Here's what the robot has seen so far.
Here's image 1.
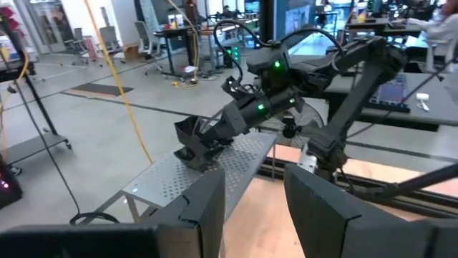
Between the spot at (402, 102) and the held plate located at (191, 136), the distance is 0.81 meters.
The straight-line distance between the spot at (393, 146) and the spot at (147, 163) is 2.32 meters.
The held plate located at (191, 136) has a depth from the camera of 0.48 meters.
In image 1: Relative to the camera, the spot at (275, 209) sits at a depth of 0.59 meters.
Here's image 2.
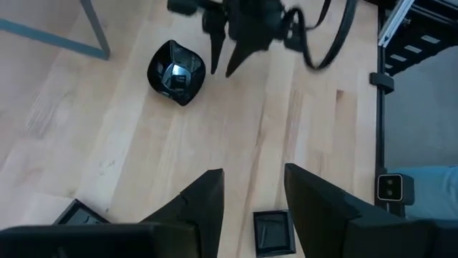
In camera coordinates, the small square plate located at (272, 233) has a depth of 0.34 meters.
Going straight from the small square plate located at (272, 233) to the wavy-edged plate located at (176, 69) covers 0.28 meters.
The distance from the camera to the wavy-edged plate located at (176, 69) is 0.34 meters.
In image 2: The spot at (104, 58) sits 0.36 meters from the camera.
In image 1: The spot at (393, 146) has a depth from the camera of 2.16 meters.
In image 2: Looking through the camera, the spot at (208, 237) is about 0.07 meters away.
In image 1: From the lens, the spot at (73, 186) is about 1.96 meters away.
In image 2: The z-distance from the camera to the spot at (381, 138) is 0.43 meters.
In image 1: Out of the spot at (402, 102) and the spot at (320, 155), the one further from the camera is the spot at (402, 102).
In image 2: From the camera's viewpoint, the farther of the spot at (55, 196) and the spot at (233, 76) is the spot at (233, 76).
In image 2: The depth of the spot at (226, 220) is 0.34 meters.
